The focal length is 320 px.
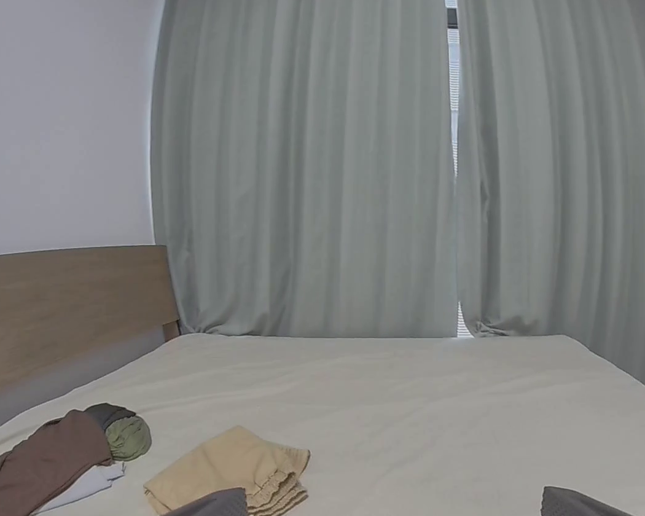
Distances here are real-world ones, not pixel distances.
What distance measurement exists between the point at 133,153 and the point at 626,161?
2.354 metres

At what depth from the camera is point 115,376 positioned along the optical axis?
1.048 metres

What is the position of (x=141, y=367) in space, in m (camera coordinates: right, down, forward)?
(-0.724, 0.387, 1.147)

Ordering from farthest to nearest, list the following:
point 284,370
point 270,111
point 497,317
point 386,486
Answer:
point 270,111, point 497,317, point 284,370, point 386,486

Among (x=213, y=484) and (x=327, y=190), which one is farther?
(x=327, y=190)

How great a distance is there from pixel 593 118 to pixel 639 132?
260 millimetres

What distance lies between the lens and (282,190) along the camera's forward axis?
155.3cm

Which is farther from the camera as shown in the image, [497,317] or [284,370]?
[497,317]

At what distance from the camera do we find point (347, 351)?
123.2 cm

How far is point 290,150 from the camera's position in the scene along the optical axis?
1.526 metres

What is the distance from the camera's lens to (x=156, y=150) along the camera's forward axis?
162.8cm

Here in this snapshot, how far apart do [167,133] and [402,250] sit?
4.328ft

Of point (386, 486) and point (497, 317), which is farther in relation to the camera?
point (497, 317)

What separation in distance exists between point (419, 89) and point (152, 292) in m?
1.550

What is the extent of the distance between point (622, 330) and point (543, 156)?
93.0 cm

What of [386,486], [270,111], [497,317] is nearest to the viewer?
[386,486]

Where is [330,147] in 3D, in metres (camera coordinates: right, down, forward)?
(0.027, -0.501, 1.458)

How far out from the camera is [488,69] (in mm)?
1244

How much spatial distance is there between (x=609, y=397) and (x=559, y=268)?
787 millimetres

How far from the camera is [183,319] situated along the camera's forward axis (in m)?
1.648

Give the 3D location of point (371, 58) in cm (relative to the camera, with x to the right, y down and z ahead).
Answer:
(18.7, -93.9, 141.1)

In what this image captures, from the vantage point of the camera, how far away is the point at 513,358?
97.7 centimetres

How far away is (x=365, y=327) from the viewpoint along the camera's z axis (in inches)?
57.94
